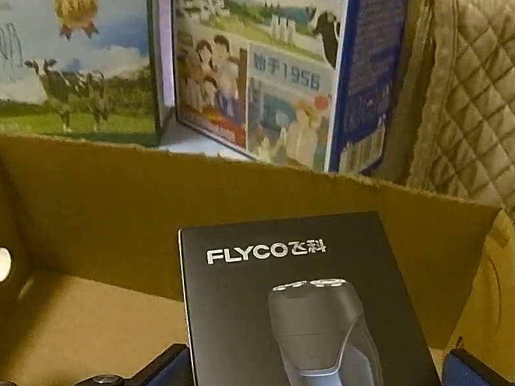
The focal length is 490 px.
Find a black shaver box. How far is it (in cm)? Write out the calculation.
Pixel: (315, 349)
Endpoints: (194, 376), (427, 348)
Size in pixels = sqrt((427 - 194)^2 + (376 - 348)^2) = 235 px
Physical size ≈ 6.6 cm
Distance from the camera = focal length * physical size / size in pixels = 490 * 6.6 / 235 = 13.8 cm
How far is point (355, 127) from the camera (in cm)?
42.5
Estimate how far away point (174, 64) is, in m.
0.489
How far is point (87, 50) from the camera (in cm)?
41.2
